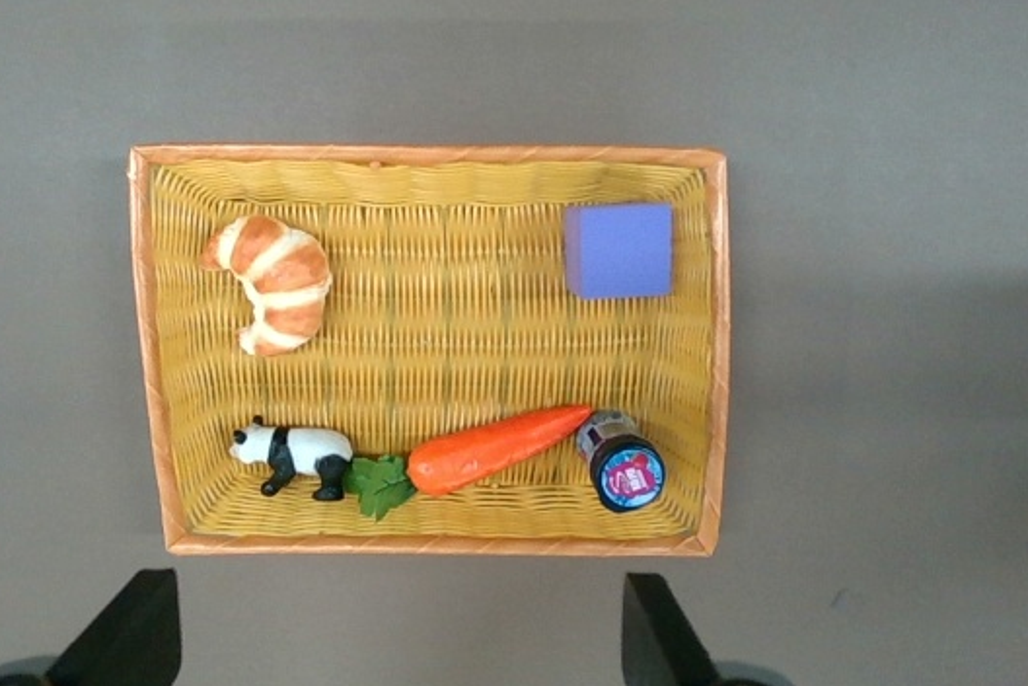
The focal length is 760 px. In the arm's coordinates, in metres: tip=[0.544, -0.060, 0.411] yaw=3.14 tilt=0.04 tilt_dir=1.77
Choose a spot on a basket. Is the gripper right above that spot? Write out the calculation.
Basket: pixel (456, 328)
Going straight down, the gripper lands at: (431, 347)
Error right in the image: about 0.020 m
Error up in the image: about 0.014 m
Image right, in the arm's axes = (cos(yaw), sin(yaw)) = (cos(3.14), sin(3.14)) = (-1.000, 0.002)
Image up, in the arm's axes = (-sin(yaw), cos(yaw)) = (-0.002, -1.000)
Move = error right * image right + error up * image up = 0.020 * (-1.000, 0.002) + 0.014 * (-0.002, -1.000) = (-0.020, -0.014) m
Target = tip + move = (0.544, -0.060) + (-0.020, -0.014) = (0.524, -0.074) m
Length of the move = sqrt((-0.020)^2 + (-0.014)^2) = 0.024 m
Lined up (within 0.02 m)? 0.024 >= 0.02, so no
